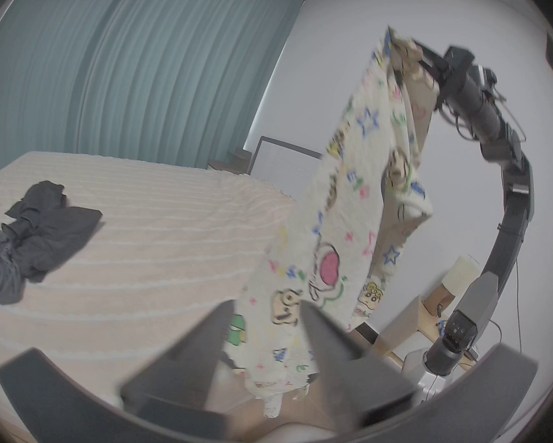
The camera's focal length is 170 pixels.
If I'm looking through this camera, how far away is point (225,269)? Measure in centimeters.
From the lens, point (225,269) is about 45.8 cm away.
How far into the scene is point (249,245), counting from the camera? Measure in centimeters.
The z-distance from the camera to point (249,245) is 61.7 cm.
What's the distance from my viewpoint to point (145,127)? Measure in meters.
The estimated depth of point (145,127) from the camera is 1.103 m.
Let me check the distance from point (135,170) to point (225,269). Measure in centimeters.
The straight-line distance between point (135,170) and point (225,269) is 92.9 cm.
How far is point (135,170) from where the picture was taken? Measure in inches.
From where the picture was taken, point (135,170) is about 31.9 in away.
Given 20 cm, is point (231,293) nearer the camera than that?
No
